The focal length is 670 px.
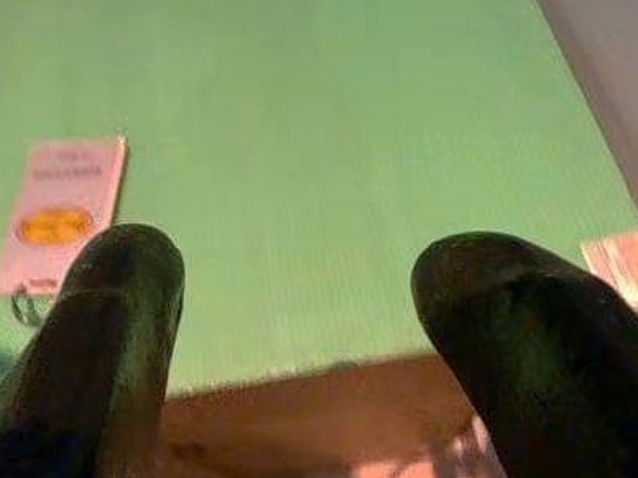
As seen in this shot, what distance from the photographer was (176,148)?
11.56 inches

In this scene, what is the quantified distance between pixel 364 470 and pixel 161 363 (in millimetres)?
669

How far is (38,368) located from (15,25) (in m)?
0.342

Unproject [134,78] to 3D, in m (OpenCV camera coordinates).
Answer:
(-0.092, -0.080, 0.318)

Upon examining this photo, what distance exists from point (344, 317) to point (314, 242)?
0.034m

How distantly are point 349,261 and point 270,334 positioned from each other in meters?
0.042

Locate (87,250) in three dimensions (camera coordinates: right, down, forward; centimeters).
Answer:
(-3.2, 0.2, 8.8)

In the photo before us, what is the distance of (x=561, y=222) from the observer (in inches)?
10.28

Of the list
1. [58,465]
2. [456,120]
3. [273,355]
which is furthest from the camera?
[456,120]

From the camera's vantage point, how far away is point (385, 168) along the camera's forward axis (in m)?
0.280

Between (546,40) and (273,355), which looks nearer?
(273,355)

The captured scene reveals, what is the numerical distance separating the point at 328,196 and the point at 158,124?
90 mm

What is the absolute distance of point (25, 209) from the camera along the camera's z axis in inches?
11.10

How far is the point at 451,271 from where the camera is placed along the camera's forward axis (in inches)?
3.74

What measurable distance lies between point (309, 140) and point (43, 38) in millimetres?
165

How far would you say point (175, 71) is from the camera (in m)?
0.317

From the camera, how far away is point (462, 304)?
91 millimetres

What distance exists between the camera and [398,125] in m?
0.291

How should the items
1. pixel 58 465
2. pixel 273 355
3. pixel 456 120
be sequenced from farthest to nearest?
pixel 456 120, pixel 273 355, pixel 58 465

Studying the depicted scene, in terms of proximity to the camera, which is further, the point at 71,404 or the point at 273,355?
the point at 273,355

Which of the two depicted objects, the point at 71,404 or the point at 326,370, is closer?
the point at 71,404

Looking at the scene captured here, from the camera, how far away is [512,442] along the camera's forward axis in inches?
3.33

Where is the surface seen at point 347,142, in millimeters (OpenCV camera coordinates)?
(12, -42, 288)
